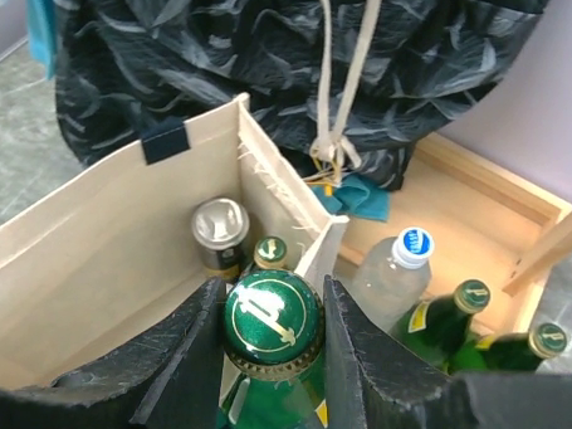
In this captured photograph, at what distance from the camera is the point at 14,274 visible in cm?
36.3

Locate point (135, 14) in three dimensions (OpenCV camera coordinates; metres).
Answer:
(-0.122, -0.161, 0.401)

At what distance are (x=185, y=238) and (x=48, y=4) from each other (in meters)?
0.25

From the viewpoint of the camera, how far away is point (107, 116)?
21.35 inches

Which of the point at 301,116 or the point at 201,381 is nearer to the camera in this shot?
the point at 201,381

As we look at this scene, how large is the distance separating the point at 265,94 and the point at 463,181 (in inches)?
13.12

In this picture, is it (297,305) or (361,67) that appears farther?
(361,67)

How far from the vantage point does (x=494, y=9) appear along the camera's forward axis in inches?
16.78

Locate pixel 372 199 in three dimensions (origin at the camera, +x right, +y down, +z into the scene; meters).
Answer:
(0.116, -0.020, 0.663)

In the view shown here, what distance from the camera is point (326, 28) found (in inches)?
15.71

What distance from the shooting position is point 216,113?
0.40 metres

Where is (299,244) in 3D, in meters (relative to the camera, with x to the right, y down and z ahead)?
(0.012, 0.026, 0.426)

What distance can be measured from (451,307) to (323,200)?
0.751 feet

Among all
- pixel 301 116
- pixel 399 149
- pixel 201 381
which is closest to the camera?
pixel 201 381

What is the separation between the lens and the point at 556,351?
39.9 centimetres

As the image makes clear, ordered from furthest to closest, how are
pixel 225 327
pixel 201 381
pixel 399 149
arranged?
pixel 399 149, pixel 225 327, pixel 201 381

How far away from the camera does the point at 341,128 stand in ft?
1.65

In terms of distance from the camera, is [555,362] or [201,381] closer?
[201,381]

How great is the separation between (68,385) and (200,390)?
3.2cm

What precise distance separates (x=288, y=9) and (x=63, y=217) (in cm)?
25.4

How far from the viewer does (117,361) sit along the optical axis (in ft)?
0.28

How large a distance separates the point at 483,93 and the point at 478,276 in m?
0.24

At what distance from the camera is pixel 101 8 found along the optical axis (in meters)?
0.40
